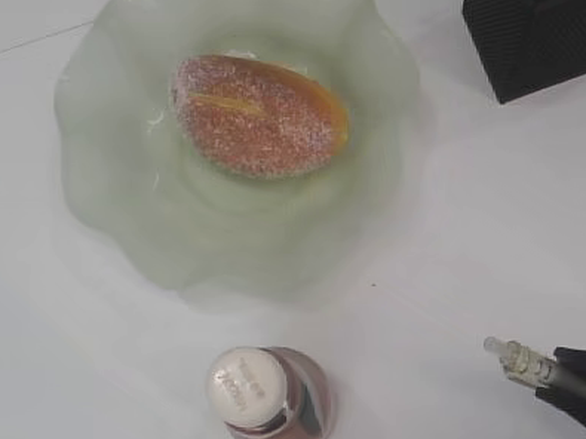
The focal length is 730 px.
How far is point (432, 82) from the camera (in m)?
0.477
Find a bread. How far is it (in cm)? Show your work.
Position in the image: (255, 116)
Edge pixels: (172, 100), (347, 139)
Size in the image = √((347 − 172)² + (139 − 100)²) = 179 px
Real size ≈ 11.0 cm
Distance = focal length × real size ÷ size in the image = 730 × 11.0 ÷ 179 = 44.9 cm
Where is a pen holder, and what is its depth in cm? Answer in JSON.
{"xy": [539, 37], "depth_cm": 39.8}
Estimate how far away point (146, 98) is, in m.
0.483
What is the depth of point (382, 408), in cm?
44.3
